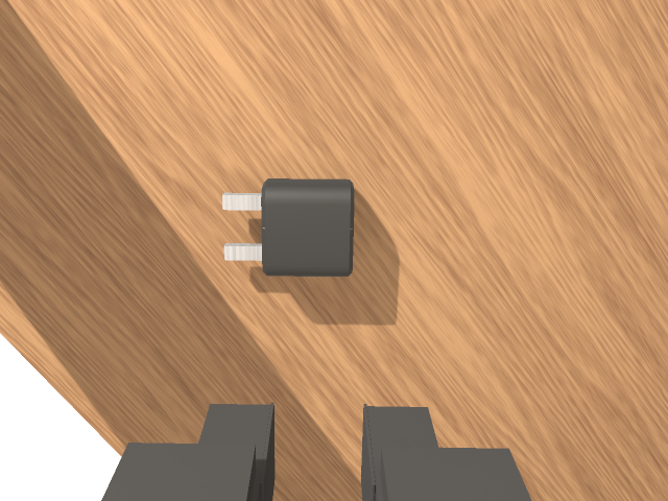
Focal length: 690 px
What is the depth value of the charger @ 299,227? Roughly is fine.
276 mm
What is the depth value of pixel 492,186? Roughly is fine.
296 mm
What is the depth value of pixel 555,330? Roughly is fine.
318 mm
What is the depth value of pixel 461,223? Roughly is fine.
301 mm
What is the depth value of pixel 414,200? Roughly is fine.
297 mm
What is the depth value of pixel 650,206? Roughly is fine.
300 mm
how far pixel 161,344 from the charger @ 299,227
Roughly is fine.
94 mm
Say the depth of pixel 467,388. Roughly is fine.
327 mm
